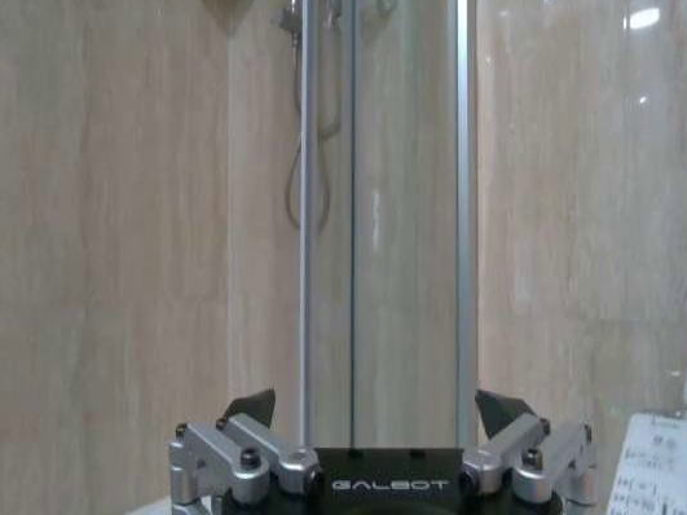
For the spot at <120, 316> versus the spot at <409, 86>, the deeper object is the spot at <120, 316>.
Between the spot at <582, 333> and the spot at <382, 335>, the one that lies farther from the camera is the spot at <382, 335>.
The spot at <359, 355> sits 42.4 inches from the camera.
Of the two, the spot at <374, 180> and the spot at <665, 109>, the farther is the spot at <374, 180>.
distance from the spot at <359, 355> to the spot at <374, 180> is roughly 13.2 inches
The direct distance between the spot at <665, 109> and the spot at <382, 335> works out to 25.7 inches.
